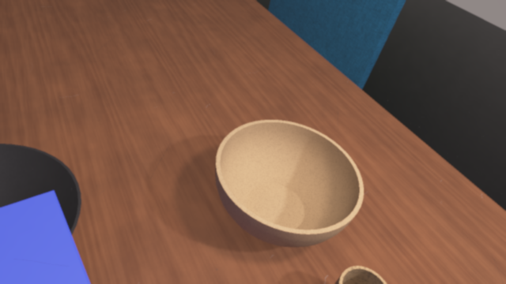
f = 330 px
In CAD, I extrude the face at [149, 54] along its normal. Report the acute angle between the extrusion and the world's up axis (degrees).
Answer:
0°.
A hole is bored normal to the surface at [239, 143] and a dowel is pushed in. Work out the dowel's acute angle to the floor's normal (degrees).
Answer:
77°.
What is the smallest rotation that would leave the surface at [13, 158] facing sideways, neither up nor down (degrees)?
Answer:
44°.
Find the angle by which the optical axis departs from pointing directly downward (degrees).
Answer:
48°.
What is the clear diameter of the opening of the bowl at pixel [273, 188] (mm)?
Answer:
132mm.
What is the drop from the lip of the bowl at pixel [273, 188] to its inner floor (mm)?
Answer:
60mm.
